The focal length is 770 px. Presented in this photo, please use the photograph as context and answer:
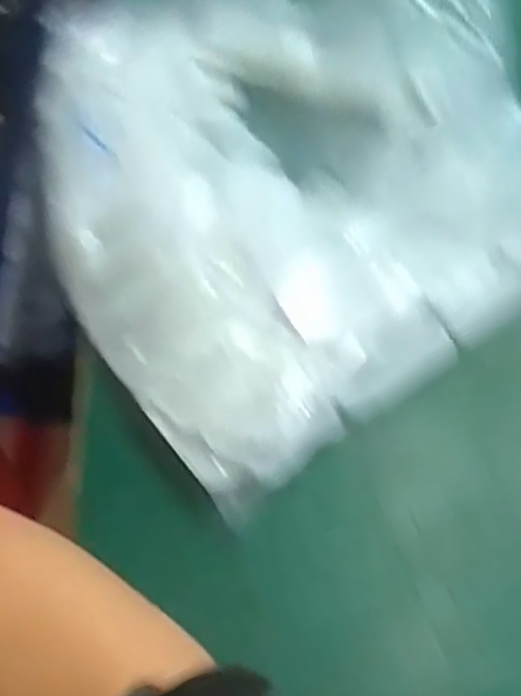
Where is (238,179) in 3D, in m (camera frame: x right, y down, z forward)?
(-0.012, -0.083, 0.432)

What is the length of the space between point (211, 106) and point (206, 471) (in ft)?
0.693

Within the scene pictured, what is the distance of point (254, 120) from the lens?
1.581 feet

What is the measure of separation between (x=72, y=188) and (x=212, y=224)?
73 millimetres

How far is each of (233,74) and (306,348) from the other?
0.197 m

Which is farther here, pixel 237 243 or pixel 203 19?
pixel 203 19

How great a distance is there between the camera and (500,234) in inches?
16.85

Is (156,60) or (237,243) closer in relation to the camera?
(237,243)

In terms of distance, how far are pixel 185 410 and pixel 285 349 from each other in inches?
2.16

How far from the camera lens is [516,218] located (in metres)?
0.425

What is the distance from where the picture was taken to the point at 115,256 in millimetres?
395

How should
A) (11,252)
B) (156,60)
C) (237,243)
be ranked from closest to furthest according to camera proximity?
(237,243) → (156,60) → (11,252)

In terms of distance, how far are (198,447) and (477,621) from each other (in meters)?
0.159

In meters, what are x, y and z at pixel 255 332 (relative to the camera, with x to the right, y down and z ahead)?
(-0.002, -0.005, 0.375)

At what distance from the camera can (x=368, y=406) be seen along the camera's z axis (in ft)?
1.258

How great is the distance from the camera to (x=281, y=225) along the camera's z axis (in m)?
0.421

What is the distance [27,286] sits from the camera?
70.9cm

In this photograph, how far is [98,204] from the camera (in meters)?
0.400

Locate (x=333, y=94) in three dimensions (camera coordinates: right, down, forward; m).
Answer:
(0.043, -0.146, 0.513)

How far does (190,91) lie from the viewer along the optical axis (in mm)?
455

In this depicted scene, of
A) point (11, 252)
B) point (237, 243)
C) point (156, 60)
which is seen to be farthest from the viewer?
point (11, 252)

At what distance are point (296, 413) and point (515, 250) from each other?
0.155 meters
